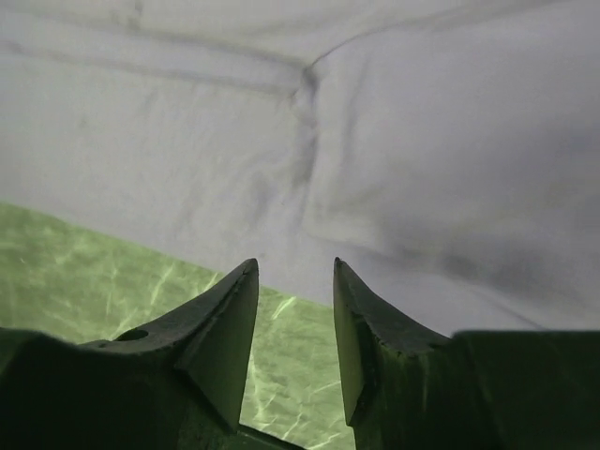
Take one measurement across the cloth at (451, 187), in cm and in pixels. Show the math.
Physical size ≈ 13.3 cm
Opposite edges: (451, 19), (451, 281)
Size in pixels = 281 - 19 = 262 px
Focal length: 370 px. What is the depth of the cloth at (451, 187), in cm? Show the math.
Depth = focal length * physical size / size in pixels = 370 * 13.3 / 262 = 18.8 cm
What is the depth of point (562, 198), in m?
0.178
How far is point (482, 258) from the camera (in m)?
0.197
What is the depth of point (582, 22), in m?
0.156
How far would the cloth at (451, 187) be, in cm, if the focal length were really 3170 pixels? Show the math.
Depth = focal length * physical size / size in pixels = 3170 * 13.3 / 262 = 160.9 cm
